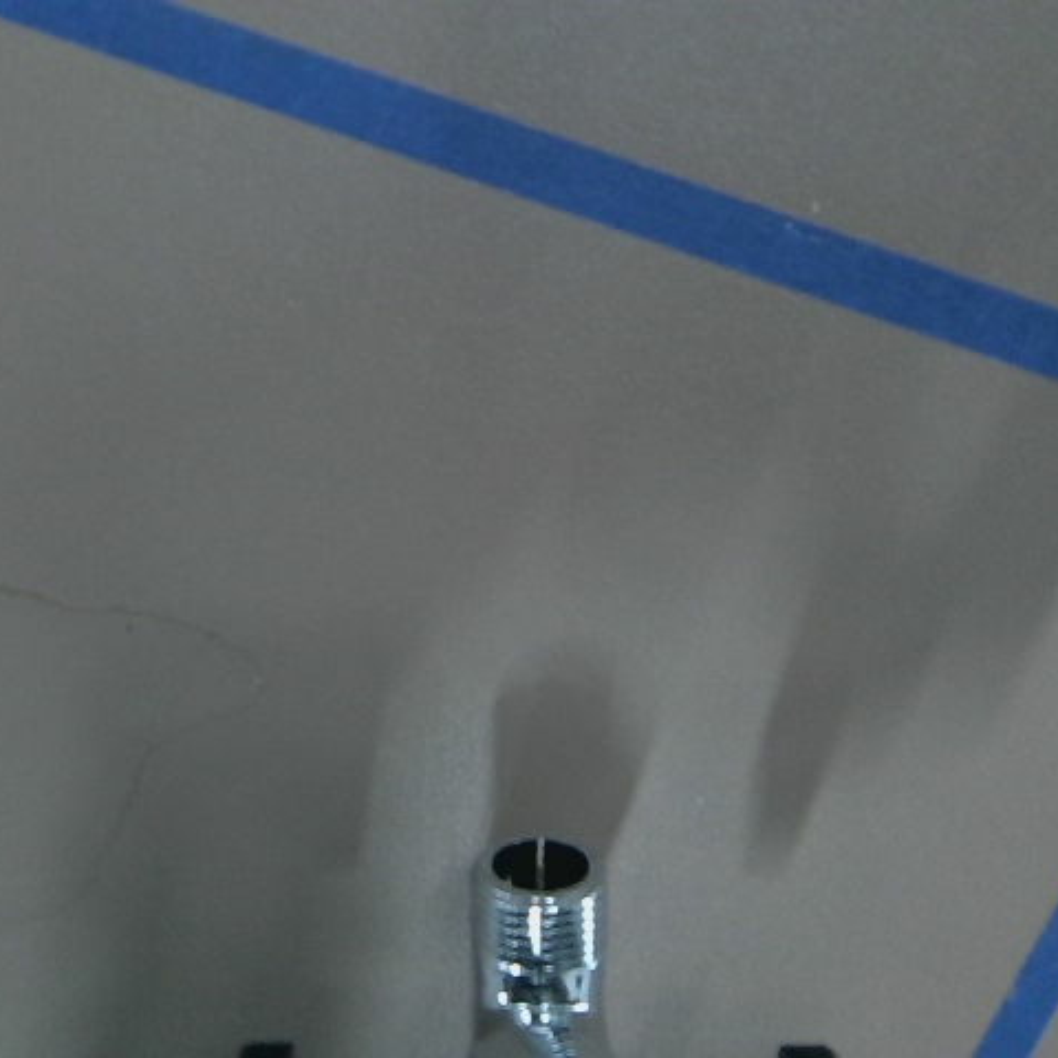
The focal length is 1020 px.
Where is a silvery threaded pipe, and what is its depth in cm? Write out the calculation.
Location: (538, 887)
Opposite edges: (479, 947), (598, 947)
Size in the image = 598 - 479 = 119 px
Real size ≈ 1.7 cm
Distance = focal length * real size / size in the image = 1020 * 1.7 / 119 = 14.6 cm
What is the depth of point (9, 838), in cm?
18.7
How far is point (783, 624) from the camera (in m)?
0.172
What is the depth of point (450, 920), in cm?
18.7
